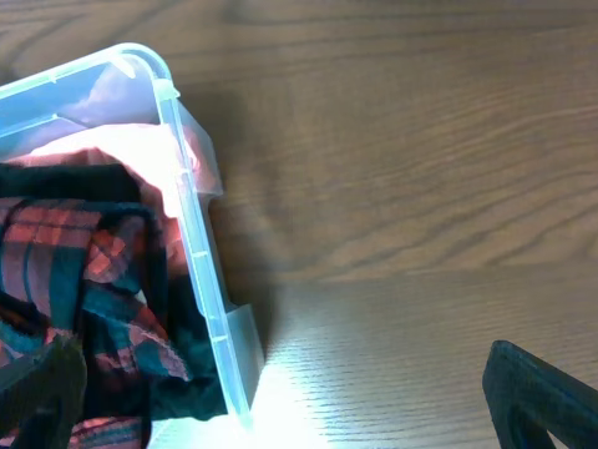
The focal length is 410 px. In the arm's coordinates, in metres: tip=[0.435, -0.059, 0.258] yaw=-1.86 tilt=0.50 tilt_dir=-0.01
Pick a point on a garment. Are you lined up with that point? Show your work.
Garment: at (14, 287)
Where the gripper would land: (329, 277)
Error right in the image ≈ -0.175 m
Error up in the image ≈ 0.003 m
Image right, in the arm's axes = (cos(yaw), sin(yaw)) = (cos(-1.86), sin(-1.86)) = (-0.285, -0.958)
Image up, in the arm's axes = (-sin(yaw), cos(yaw)) = (0.958, -0.285)
Move = error right × image right + error up × image up = -0.175 × (-0.285, -0.958) + 0.003 × (0.958, -0.285) = (0.053, 0.167) m
Target = tip + move = (0.435, -0.059) + (0.053, 0.167) = (0.488, 0.108) m
Length of the move = √(0.053² + 0.167²) = 0.175 m
Lined up (within 0.02 m)? 0.175 ≥ 0.02, so no
